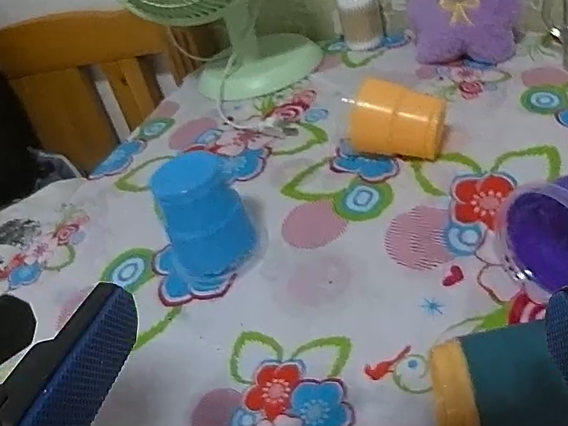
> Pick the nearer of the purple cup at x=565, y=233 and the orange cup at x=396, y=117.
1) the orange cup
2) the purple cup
2)
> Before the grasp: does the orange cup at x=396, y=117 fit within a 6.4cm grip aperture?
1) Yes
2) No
2)
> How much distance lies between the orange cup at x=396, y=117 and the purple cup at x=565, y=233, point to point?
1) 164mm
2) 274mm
1)
